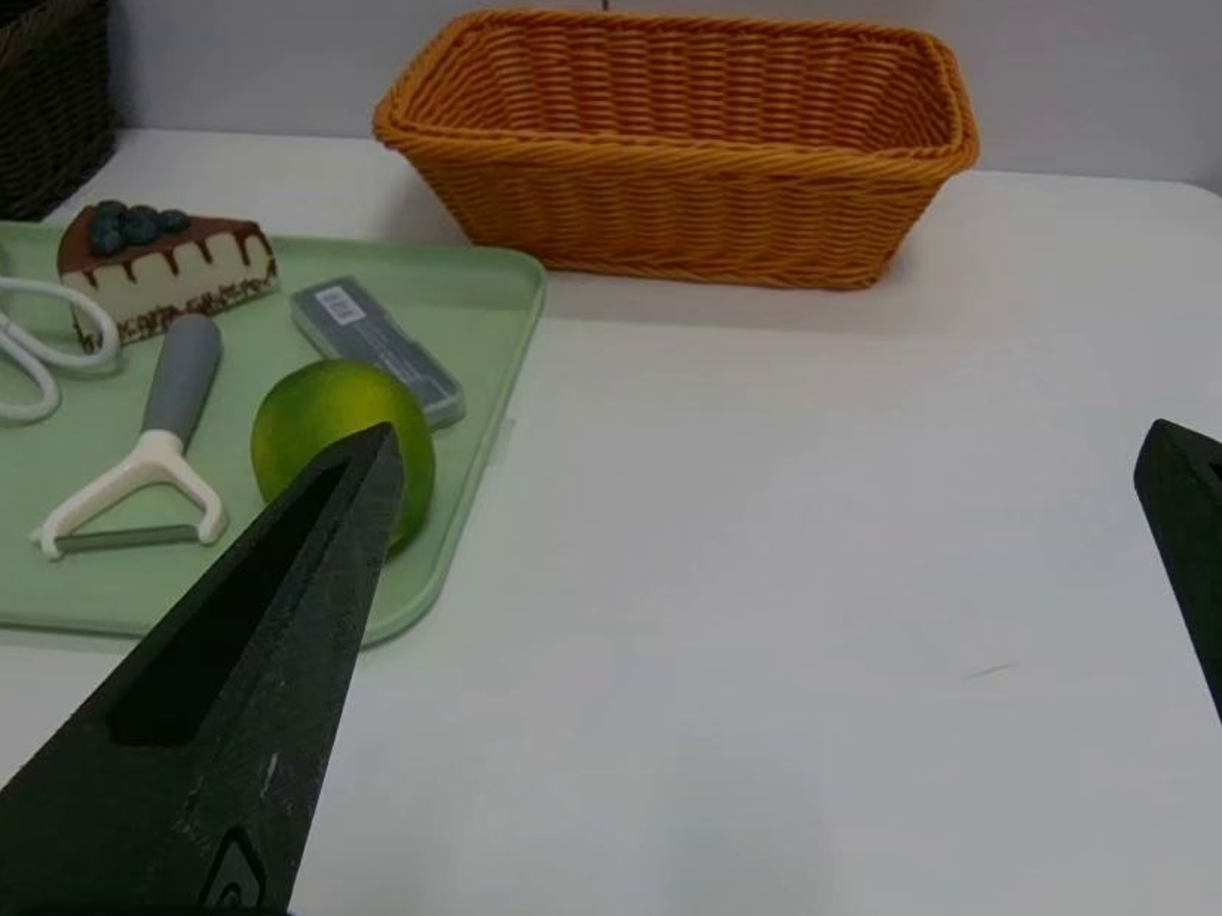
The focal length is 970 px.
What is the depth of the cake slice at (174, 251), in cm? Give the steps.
True span ≈ 8.7 cm
Edge pixels: (73, 288), (256, 222)
Span in pixels = √((256 − 73)² + (288 − 222)²) = 195 px
Distance = focal length × true span / span in pixels = 970 × 8.7 / 195 = 43.3 cm
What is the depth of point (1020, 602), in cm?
35.6
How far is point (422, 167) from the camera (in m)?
0.467
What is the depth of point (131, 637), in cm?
34.0
